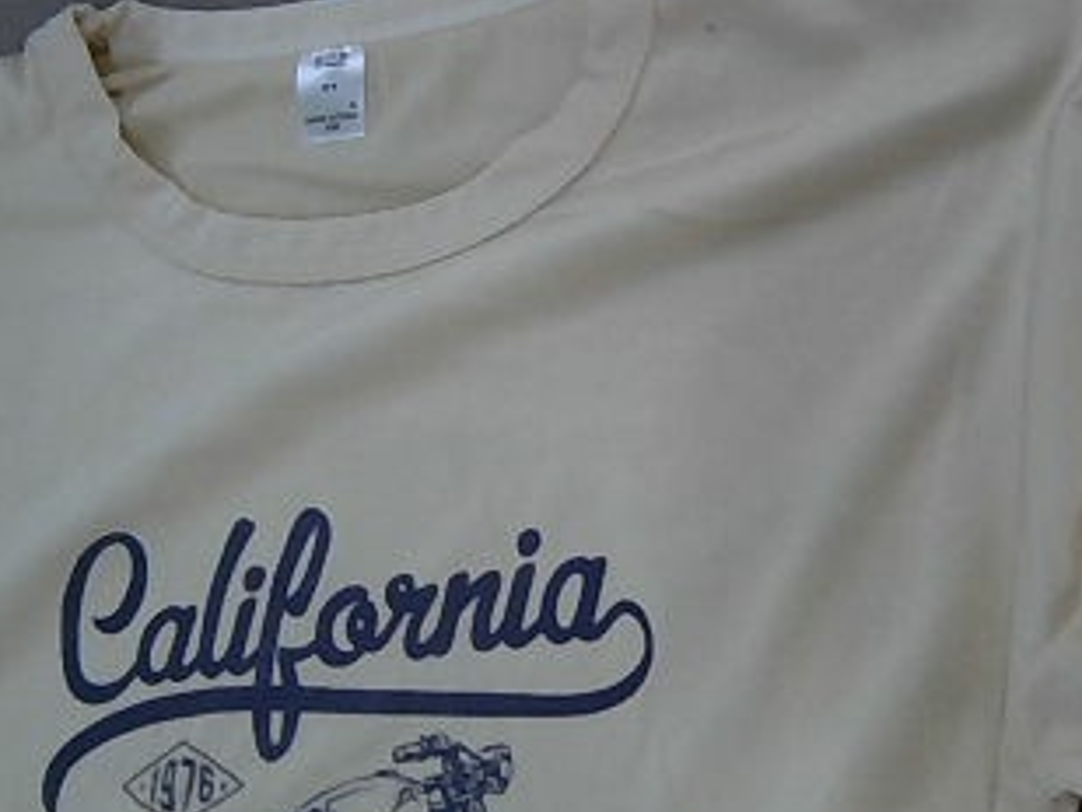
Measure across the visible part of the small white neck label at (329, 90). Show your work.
Real size ≈ 2.5 cm
Edge pixels: (327, 50), (333, 141)
Size in pixels = sqrt((333 - 327)^2 + (141 - 50)^2) = 91 px
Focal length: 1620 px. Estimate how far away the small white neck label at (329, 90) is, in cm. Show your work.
Depth = focal length * real size / size in pixels = 1620 * 2.5 / 91 = 44.5 cm
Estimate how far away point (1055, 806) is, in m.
0.342
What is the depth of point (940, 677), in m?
0.341
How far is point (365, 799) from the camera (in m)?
0.404
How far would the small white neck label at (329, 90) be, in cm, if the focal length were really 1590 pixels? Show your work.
Depth = focal length * real size / size in pixels = 1590 * 2.5 / 91 = 43.7 cm
